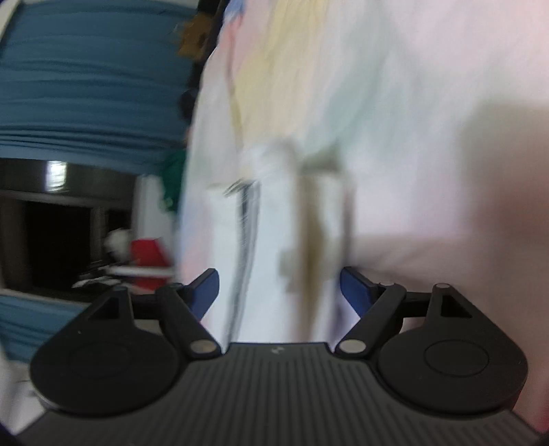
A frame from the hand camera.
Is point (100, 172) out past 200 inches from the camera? No.
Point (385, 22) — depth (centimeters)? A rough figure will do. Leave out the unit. 16
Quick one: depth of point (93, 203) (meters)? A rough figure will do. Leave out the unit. 1.69
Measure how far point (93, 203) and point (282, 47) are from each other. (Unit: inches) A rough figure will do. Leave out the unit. 81
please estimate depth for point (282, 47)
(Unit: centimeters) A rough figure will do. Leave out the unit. 30
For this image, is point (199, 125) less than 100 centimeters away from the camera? Yes.
